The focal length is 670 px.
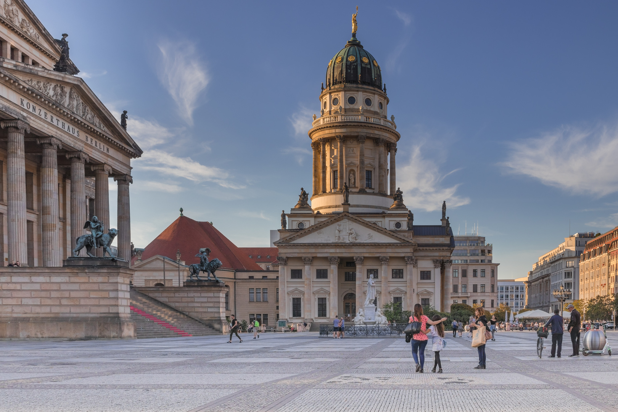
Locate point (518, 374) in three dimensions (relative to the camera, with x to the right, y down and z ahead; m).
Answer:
(4.97, 3.98, 15.88)

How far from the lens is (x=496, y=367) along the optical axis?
58.4 feet

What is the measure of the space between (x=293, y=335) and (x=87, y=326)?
24396 millimetres

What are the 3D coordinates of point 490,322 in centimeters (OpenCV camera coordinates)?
(620, 400, 2294)

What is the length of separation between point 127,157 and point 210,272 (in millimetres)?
13236

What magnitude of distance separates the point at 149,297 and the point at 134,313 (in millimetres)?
7005

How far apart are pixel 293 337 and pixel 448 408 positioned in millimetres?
39284

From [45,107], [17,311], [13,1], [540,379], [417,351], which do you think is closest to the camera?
[540,379]

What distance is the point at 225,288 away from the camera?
50031mm

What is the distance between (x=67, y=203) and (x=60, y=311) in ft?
66.4

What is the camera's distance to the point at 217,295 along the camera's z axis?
48281 mm

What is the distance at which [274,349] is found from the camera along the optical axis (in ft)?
95.2

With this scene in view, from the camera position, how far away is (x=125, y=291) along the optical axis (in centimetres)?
3625

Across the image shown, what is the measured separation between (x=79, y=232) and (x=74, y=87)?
9989 mm

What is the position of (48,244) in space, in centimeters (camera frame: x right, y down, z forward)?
(-1674, 249, 4306)

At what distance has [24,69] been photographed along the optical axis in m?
39.9

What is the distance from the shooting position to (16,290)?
117 feet

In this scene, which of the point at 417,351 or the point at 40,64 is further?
the point at 40,64

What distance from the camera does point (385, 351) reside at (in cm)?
2692

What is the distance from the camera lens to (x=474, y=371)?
16.7 metres

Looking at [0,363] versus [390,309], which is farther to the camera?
[390,309]

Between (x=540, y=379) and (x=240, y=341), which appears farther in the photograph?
(x=240, y=341)

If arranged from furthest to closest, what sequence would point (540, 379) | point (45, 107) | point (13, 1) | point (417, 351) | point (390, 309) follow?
point (390, 309) > point (13, 1) > point (45, 107) > point (417, 351) > point (540, 379)
